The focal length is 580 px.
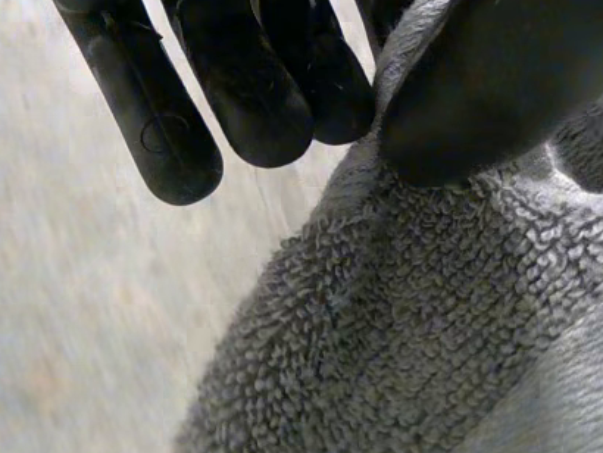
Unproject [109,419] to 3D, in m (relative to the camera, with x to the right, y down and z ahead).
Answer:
(-0.171, 0.173, 0.546)

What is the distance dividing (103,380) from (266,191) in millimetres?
250

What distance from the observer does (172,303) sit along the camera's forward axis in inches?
23.18

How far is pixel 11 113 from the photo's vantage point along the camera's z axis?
576mm

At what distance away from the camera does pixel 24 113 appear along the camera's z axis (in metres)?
0.58

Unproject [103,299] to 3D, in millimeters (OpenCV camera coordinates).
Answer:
(-185, 68, 567)

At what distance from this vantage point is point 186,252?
0.61 m

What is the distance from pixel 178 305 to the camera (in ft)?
1.94

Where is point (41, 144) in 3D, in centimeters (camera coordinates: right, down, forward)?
(-25.1, -8.0, 57.9)

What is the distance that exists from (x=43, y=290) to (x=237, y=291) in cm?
18.1

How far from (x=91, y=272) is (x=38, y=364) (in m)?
0.09

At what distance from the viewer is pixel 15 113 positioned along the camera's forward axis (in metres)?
0.58

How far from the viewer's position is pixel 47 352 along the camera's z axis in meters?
0.54

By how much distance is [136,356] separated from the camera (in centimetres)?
56.6

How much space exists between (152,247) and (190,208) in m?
0.06

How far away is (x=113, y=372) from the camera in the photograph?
0.56 meters

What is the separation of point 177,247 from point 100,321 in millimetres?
99

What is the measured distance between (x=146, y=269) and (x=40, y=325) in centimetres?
10.3
